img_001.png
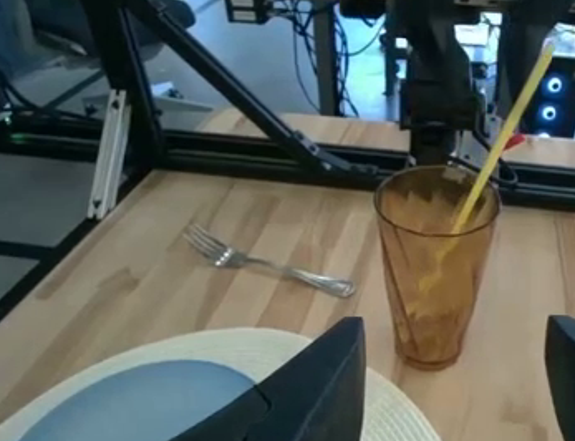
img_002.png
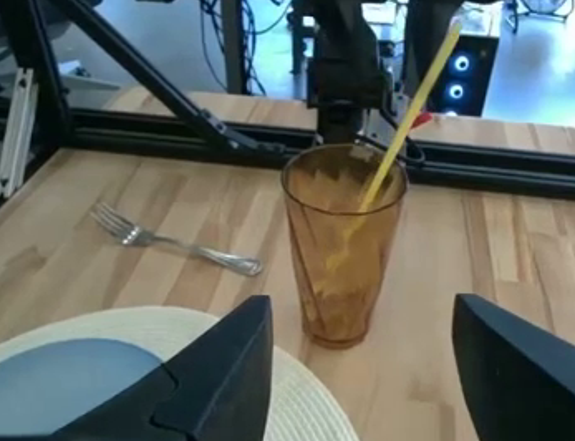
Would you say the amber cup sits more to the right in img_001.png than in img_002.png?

yes

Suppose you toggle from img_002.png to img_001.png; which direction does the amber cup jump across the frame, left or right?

right

